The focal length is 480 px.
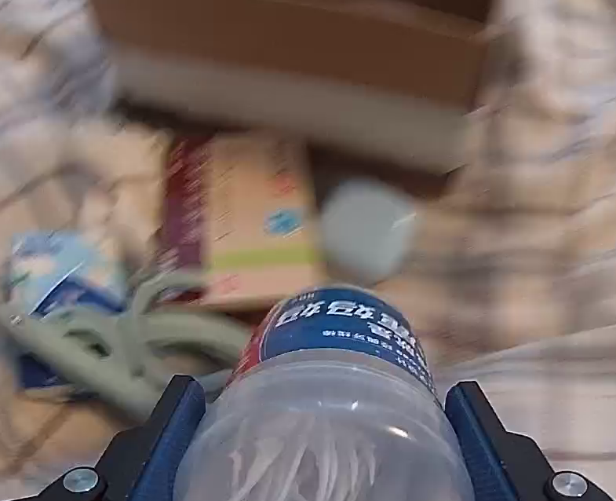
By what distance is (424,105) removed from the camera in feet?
0.69

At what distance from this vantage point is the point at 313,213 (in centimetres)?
24.8

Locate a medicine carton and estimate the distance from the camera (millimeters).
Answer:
(256, 221), 229 millimeters

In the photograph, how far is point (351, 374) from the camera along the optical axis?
9.3 cm

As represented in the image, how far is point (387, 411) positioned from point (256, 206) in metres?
0.16

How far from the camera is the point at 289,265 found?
0.706 feet

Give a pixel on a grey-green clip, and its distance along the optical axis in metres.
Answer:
(107, 347), 0.178 metres

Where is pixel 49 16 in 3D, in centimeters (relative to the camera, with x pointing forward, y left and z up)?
(29.5, 19.4, 17.5)

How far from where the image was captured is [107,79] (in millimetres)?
294

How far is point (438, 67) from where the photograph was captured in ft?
0.62

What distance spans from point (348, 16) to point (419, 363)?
14.3 cm

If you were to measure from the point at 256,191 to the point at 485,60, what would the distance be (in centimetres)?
12.5

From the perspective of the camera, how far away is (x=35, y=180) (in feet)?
0.77

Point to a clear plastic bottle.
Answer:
(327, 480)

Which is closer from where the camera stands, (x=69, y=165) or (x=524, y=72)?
(x=69, y=165)

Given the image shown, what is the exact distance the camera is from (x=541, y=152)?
0.27m

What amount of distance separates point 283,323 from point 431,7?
1.028 ft

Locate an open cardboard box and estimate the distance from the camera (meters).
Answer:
(296, 33), 0.199 meters

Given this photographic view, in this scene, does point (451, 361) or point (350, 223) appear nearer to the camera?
point (451, 361)

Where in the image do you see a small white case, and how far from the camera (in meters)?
[366, 229], 0.243 meters

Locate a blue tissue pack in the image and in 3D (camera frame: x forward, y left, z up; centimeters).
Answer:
(52,268), at (19.3, 11.3, -0.8)

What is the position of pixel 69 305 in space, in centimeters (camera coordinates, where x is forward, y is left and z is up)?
(17.5, 9.5, -2.1)

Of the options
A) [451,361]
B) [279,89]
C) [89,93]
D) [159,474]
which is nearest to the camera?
[159,474]
